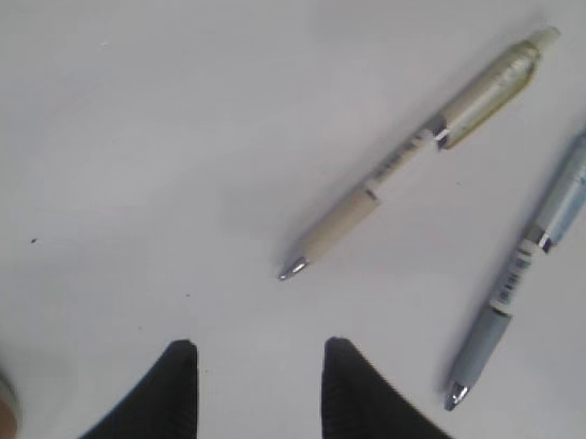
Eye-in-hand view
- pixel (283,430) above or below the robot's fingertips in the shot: below
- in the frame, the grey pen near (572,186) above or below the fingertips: above
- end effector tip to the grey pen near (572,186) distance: 17.7 centimeters
